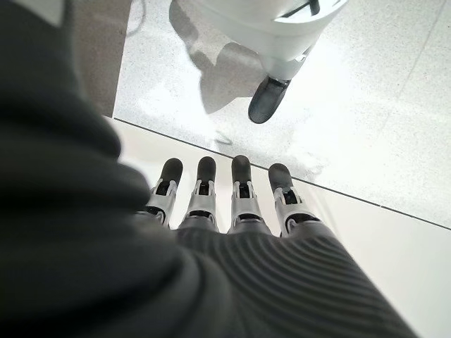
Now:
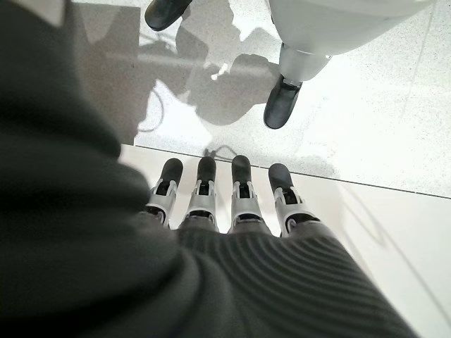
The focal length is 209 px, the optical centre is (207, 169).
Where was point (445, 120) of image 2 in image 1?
[422, 140]
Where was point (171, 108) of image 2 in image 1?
[156, 84]
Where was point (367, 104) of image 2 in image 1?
[350, 113]
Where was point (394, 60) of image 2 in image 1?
[384, 73]
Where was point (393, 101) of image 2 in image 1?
[375, 114]
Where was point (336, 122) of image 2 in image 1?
[317, 127]
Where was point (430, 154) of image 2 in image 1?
[400, 172]
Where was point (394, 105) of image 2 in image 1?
[376, 118]
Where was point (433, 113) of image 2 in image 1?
[412, 132]
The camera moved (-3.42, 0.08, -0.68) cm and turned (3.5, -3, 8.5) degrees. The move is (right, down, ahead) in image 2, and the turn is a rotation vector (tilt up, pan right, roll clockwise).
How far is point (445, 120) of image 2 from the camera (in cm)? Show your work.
Same point in image 1: (422, 140)
Lens distortion: too large to triangulate
Estimated depth ≈ 45.9 cm
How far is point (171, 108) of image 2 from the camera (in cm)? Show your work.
Same point in image 1: (156, 84)
Lens distortion: small
Corrected for the turn = (156, 84) rotated by (-3.5, 3, -8.5) degrees = (158, 107)
Shift in x = 158 − 171 = -13 px
Pixels from centre = 158 − 207 = -49 px
Depth = (focal length × move right − pixels from centre × move ahead) ÷ shift = (209 × (-3.42) − (-49) × (-0.68)) ÷ (-13) = (-714.78 − 33.32) ÷ (-13) = -748.1 ÷ (-13) = 57.5 cm
